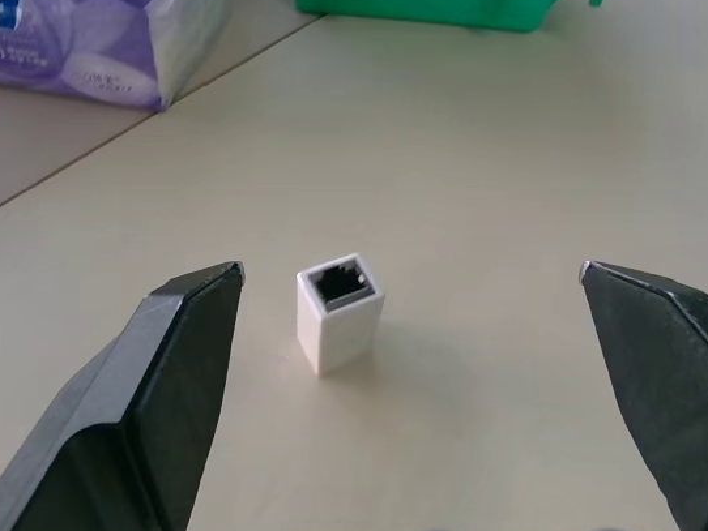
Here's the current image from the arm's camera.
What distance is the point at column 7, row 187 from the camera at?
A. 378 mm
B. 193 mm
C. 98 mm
B.
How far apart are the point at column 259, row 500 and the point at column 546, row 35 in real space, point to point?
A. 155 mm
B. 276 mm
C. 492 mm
B.
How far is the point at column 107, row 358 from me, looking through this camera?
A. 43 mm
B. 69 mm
B.
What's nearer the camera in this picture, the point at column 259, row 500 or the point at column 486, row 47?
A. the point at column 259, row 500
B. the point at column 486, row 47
A.
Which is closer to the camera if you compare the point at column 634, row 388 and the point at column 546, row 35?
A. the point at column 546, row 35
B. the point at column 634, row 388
B.
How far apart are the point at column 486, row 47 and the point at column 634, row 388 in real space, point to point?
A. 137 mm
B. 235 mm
B.
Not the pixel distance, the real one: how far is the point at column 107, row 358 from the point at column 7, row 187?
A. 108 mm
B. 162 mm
B.
